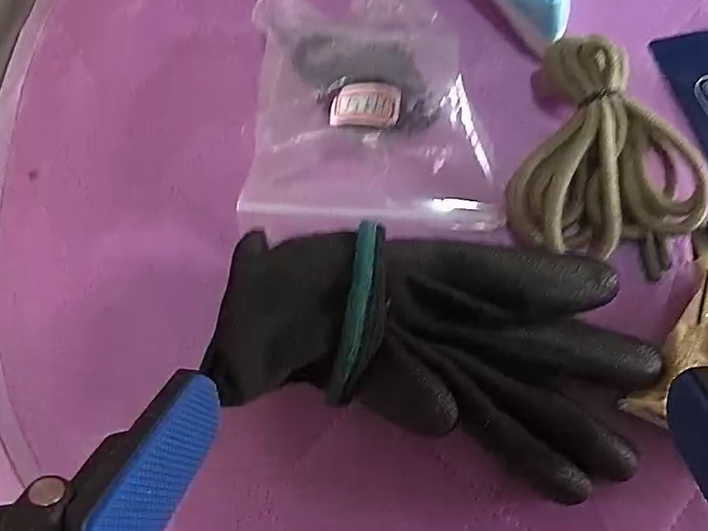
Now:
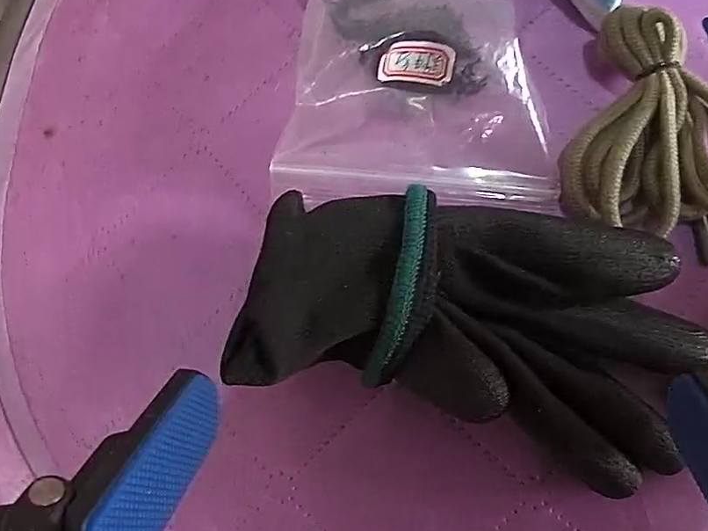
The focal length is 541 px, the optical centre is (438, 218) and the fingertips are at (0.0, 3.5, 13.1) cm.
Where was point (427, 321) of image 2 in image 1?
[378, 346]
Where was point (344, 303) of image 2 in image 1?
[300, 333]
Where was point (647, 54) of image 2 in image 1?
[588, 83]
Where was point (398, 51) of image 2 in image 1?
[348, 94]
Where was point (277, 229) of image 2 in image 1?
[241, 266]
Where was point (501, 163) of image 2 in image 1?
[450, 194]
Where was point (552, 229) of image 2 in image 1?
[494, 256]
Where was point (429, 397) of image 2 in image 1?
[387, 415]
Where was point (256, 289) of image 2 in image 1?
[224, 320]
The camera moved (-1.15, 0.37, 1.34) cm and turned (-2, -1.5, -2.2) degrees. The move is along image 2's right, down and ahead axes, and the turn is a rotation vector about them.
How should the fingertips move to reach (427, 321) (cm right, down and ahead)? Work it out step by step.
Same point in image 1: (378, 346)
Lens distortion: small
Without the rotation = (378, 346) rotated by (2, 1.5, 2.2) degrees = (388, 324)
Disparity in x = 388 - 427 = -39 px
Pixels from centre = 388 - 438 = -50 px
Depth = (focal length · move right - pixels from centre · move ahead) / disparity = (541 · (-1.15) - (-50) · 1.34) / (-39) = (-622.15 - (-67)) / (-39) = -555.15 / (-39) = 14.2 cm
Right of the camera = (x - centre x) · depth / focal length = (427 - 438) · 14.2 / 541 = -0.3 cm
Down from the camera = (y - centre y) · depth / focal length = (321 - 218) · 14.2 / 541 = 2.7 cm
Offset = (right, down, depth) - fingertips = (-0.3, 2.7, 14.2) - (0.0, 3.5, 13.1) = (-0.3, -0.8, 1.1) cm
Between the fingers? maybe
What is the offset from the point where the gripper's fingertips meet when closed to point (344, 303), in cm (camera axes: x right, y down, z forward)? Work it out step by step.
Same point in image 1: (300, 333)
Lens distortion: too large to triangulate
Estimated depth ≈ 14.1 cm
Right of the camera = (x - centre x) · depth / focal length = (344 - 438) · 14.1 / 541 = -2.4 cm
Down from the camera = (y - centre y) · depth / focal length = (303 - 218) · 14.1 / 541 = 2.2 cm
Offset = (right, down, depth) - fingertips = (-2.4, 2.2, 14.1) - (0.0, 3.5, 13.1) = (-2.4, -1.3, 1.0) cm
Between the fingers? maybe
